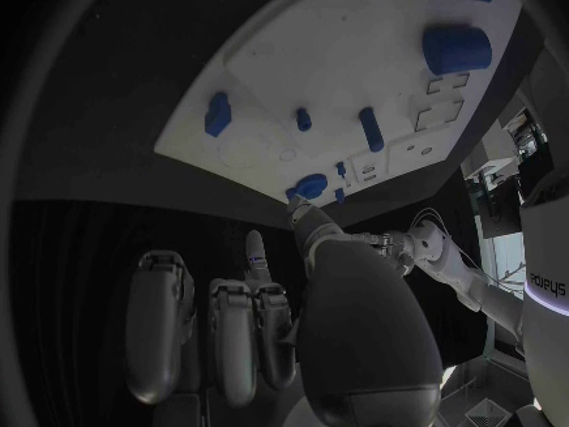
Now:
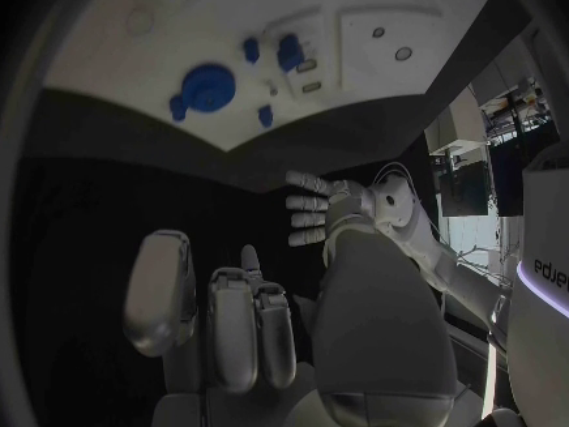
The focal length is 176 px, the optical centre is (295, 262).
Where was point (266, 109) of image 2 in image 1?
[340, 190]
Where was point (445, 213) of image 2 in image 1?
[486, 235]
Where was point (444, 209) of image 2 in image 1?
[484, 231]
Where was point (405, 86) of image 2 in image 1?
[429, 161]
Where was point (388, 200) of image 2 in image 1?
[423, 243]
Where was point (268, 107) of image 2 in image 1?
[341, 189]
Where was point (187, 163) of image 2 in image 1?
[275, 221]
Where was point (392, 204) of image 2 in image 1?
[426, 246]
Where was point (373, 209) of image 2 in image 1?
[413, 251]
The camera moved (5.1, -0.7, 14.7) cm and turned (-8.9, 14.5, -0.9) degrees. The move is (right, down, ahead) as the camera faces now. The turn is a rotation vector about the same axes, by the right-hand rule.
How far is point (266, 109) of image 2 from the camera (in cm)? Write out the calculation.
In image 1: (340, 190)
Lens distortion: too large to triangulate
Depth by eye ≈ 21.7 cm
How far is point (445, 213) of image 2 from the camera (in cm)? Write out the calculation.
In image 1: (486, 235)
Lens distortion: too large to triangulate
Depth by eye ≈ 119.6 cm
